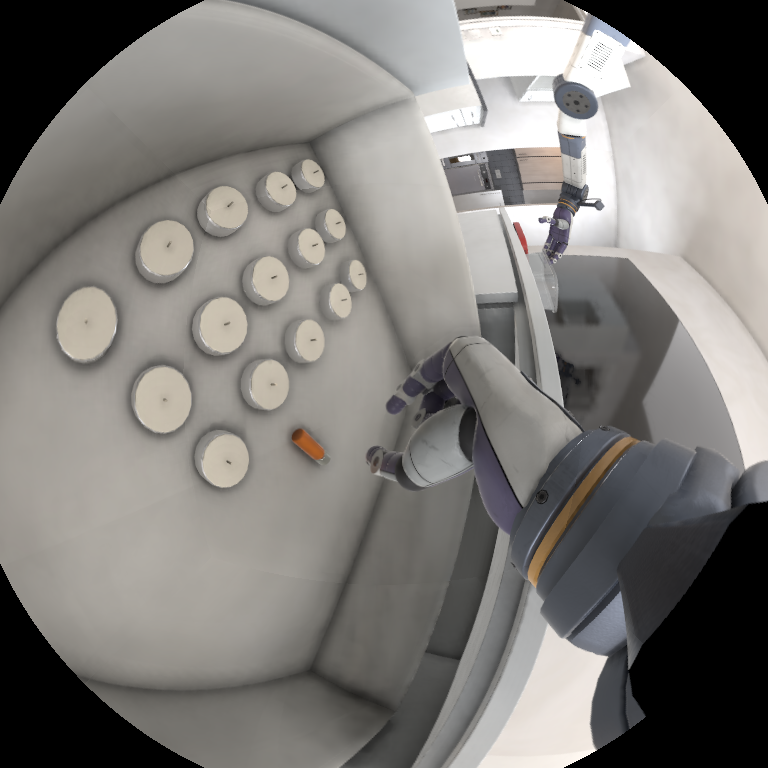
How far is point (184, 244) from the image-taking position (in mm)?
102

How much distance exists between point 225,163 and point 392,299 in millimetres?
272

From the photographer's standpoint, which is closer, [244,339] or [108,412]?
[108,412]

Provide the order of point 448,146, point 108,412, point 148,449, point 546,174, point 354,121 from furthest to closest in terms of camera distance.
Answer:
point 546,174, point 448,146, point 354,121, point 148,449, point 108,412

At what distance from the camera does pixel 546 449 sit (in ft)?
0.207

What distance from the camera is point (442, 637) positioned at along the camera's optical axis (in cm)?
37.5

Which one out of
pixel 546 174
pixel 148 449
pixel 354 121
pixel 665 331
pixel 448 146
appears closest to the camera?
pixel 148 449

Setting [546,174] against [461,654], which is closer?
[461,654]

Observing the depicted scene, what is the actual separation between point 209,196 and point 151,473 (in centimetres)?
17.8

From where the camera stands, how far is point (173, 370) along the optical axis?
107 millimetres

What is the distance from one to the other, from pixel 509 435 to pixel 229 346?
15.9cm

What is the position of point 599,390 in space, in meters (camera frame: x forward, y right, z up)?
(0.455, 0.511, -0.015)

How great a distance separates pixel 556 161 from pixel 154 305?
16.470 ft

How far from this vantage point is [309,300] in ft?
0.740

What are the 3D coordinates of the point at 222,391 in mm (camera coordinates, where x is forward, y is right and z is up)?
(151, -110, -5)

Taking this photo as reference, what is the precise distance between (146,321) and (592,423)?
0.680 meters

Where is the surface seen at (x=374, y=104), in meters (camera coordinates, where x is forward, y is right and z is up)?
(0.135, -0.009, 0.261)

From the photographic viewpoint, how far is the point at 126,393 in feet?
0.294

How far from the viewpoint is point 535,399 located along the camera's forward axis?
7.9 cm

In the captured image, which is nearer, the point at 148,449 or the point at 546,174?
the point at 148,449

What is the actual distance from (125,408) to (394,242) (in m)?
0.307

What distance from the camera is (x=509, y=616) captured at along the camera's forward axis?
0.356ft

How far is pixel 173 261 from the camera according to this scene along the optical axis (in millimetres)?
99
